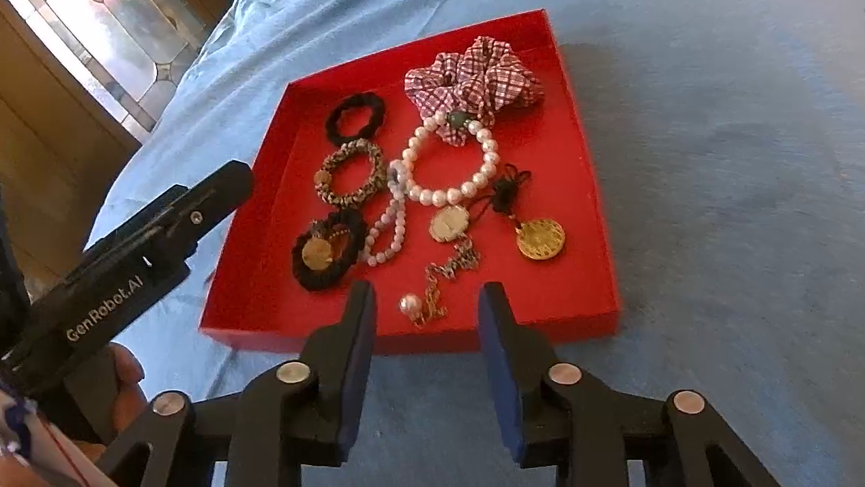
Should the camera swing right or left to carry the blue cloth @ (738, 191) away from the centre of the view?
1. left
2. right
1
If the blue cloth @ (738, 191) swapped spots with whatever lies at the centre of the frame, would the blue cloth @ (738, 191) head left or right?
1. right
2. left
2
Zoomed in at the bottom of this image and scrolling up, which of the checked scrunchie or the gold round pendant comes into view first?
1. the checked scrunchie
2. the gold round pendant
2
